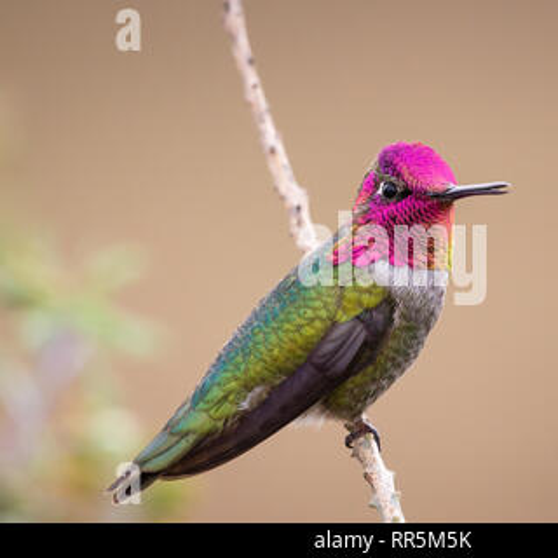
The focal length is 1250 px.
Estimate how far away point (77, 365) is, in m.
0.295
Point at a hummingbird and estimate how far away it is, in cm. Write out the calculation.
Pixel: (326, 325)
Edges: (124, 499), (494, 182)
Apparent span = sqrt((494 - 124)^2 + (499 - 182)^2) = 487 px
Real span ≈ 9.6 cm
Distance from the camera = focal length * real span / apparent span = 1250 * 9.6 / 487 = 24.6 cm
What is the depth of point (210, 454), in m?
0.241
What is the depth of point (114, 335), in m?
0.282
